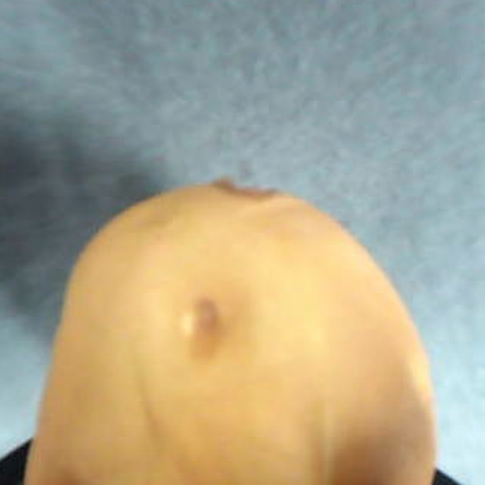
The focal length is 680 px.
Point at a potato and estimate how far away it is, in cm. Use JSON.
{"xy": [233, 437], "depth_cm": 7.7}
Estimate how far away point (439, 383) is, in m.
0.160
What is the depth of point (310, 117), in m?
0.139
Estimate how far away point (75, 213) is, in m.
0.141
